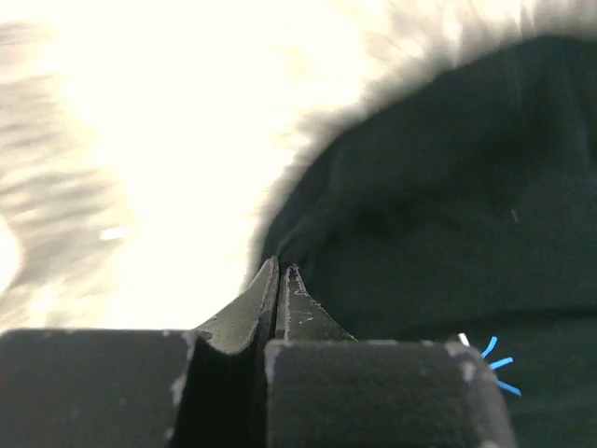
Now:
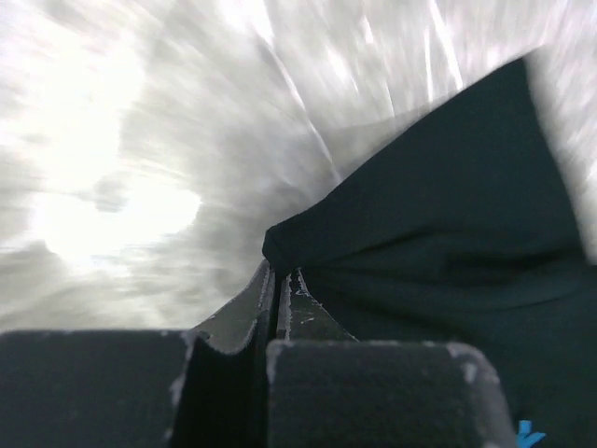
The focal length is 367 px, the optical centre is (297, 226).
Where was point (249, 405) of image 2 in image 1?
on the gripper
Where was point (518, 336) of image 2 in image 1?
[501, 249]
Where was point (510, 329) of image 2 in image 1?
[494, 239]
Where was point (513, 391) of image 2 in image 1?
[482, 309]
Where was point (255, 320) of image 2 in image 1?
on the gripper
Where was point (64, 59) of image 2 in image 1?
out of view
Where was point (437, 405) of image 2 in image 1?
on the gripper
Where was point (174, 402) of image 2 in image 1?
on the gripper
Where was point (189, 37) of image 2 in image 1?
out of view
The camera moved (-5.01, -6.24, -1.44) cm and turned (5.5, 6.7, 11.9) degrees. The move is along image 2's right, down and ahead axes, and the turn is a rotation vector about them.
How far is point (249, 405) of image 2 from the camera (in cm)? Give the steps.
Match in image 1: it moves with the camera, so can't triangulate
Depth: about 5.9 cm
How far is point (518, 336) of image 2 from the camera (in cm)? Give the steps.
Match in image 1: (501, 249)
Lens distortion: small
Without the rotation = (501, 249) rotated by (-5.5, -6.7, -11.9) degrees = (453, 246)
Shift in y = 246 - 336 = -90 px
Pixels from centre = 246 - 226 = 20 px
Depth = (focal length * move down - pixels from centre * move ahead) / shift = (367 * (-6.24) - 20 * (-1.44)) / (-90) = (-2290.08 - (-28.8)) / (-90) = -2261.28 / (-90) = 25.1 cm
